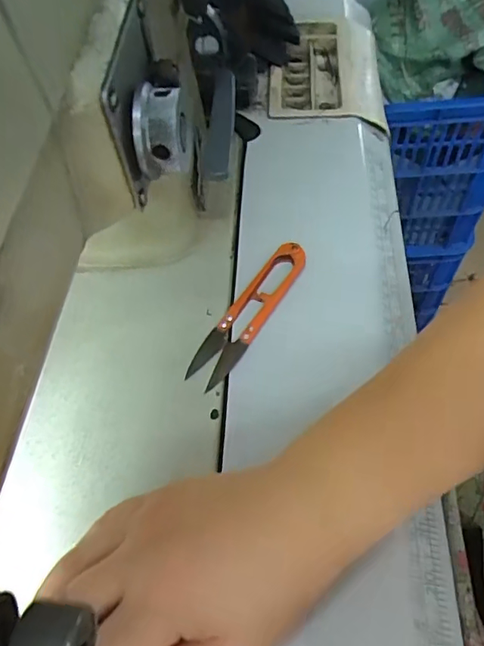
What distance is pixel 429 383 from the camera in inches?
9.57

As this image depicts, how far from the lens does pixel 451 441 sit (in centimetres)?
23.6

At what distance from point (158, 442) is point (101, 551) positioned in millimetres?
75

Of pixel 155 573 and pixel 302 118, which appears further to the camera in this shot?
pixel 302 118

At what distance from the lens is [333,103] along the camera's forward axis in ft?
1.470

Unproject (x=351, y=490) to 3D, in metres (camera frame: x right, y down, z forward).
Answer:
(0.048, 0.074, 0.227)

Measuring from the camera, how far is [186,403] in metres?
0.305

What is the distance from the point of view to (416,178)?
2.423 feet

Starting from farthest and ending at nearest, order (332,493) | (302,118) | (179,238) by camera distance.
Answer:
(302,118) → (179,238) → (332,493)

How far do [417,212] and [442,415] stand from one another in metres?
0.625

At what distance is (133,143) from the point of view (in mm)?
211

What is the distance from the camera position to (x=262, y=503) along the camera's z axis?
224mm

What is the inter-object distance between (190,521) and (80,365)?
0.138 metres

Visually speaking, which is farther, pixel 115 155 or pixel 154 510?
pixel 154 510

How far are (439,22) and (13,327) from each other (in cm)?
69.3

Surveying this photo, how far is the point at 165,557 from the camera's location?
21.3 cm

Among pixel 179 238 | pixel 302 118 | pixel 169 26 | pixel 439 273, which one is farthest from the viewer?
pixel 439 273

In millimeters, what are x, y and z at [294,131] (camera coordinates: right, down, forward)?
(44, -159, 425)

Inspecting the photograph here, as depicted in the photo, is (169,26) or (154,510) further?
(169,26)

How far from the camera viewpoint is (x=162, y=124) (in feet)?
0.681

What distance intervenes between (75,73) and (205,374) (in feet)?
0.594

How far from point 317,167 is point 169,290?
159 millimetres

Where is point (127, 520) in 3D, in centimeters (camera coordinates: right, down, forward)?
(-5.4, 9.2, 24.0)
